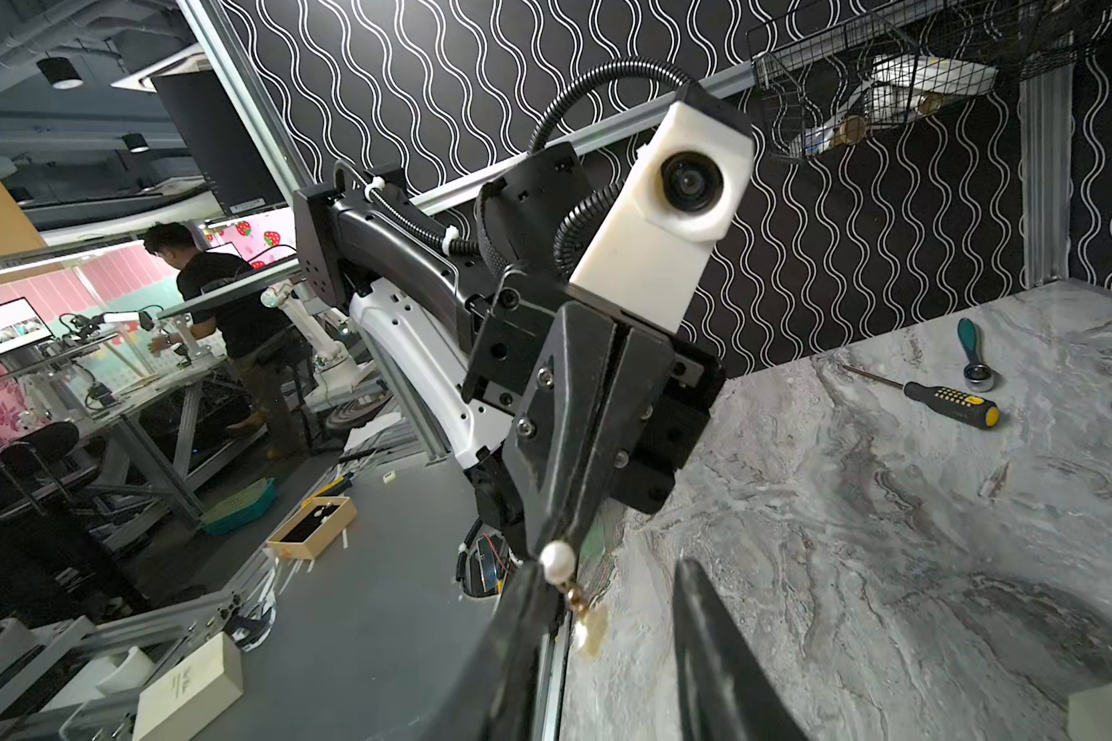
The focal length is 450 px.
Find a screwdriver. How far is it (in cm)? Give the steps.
Location: (951, 396)
Opposite edges: (846, 365), (999, 419)
Apparent size = sqrt((999 - 846)**2 + (419 - 365)**2) = 162 px
True size ~ 19.3 cm
Depth = focal length * true size / apparent size = 450 * 19.3 / 162 = 53.6 cm
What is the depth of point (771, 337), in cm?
76.3
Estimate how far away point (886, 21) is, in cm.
59.6
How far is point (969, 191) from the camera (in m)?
0.67
